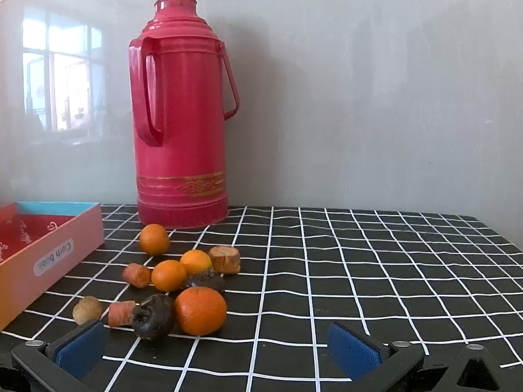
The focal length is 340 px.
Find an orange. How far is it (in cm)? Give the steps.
Position in the image: (201, 309)
Opposite edges: (176, 314), (226, 306)
Size in pixels = sqrt((226 - 176)**2 + (314 - 306)**2) = 51 px
Real size ~ 4.0 cm
Distance = focal length * real size / size in pixels = 340 * 4.0 / 51 = 26.7 cm
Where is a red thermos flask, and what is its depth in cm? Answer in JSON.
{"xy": [176, 79], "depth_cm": 42.4}
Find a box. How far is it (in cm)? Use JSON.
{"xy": [38, 250], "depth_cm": 31.0}
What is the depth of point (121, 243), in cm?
45.1
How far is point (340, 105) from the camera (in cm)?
53.0
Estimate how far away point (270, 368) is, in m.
0.22
